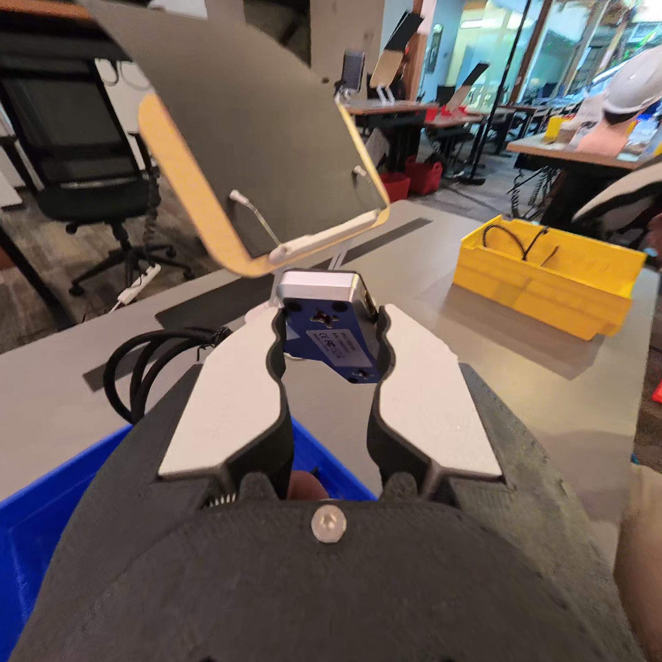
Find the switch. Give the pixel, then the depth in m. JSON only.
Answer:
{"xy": [322, 315], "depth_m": 0.130}

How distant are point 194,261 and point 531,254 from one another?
81.81 inches

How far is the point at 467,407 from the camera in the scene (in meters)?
0.076

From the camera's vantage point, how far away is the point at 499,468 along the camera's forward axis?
0.202 feet

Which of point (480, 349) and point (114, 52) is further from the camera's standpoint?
point (114, 52)

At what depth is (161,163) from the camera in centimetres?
31.1

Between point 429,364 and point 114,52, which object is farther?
point 114,52

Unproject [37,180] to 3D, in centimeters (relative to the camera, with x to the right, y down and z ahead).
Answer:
(-280.1, -143.4, 265.2)

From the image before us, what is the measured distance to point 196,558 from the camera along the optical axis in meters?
0.045

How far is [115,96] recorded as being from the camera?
8.919ft

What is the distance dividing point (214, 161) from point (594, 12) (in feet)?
25.365

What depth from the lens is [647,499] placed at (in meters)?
0.337

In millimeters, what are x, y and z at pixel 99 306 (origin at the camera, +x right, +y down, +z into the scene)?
(-1368, -147, 1639)

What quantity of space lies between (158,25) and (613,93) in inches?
73.01

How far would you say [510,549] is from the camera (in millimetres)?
46

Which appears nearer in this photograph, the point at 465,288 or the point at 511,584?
the point at 511,584

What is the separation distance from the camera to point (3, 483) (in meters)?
0.309

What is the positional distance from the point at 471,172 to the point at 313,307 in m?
5.028
